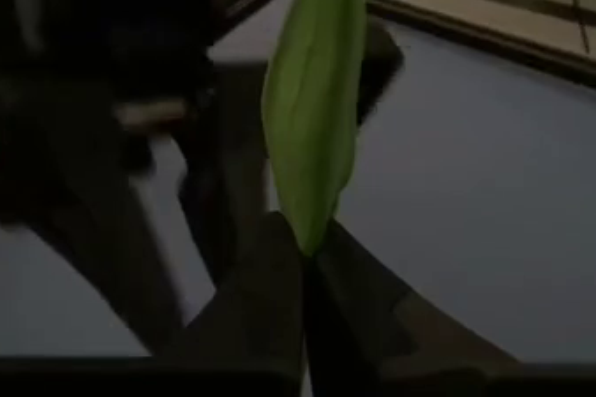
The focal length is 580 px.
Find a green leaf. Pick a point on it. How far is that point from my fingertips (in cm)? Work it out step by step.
Where the fingertips would meet: at (302, 239), depth ≈ 10.9 cm
Green leaf: at (312, 67), depth ≈ 9.3 cm
Forward = object depth − fingertip depth = 9.3 − 10.9 = -1.6 cm
Right of the fingertips ≈ 0.0 cm
Down from the fingertips ≈ -3.0 cm
Straight-line distance = √(forward² + right² + down²) = √((-1.6)² + 0.0² + (-3.0)²) = 3.4 cm
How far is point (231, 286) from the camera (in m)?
0.07
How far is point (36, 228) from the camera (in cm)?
17.4
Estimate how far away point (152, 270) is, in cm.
14.6
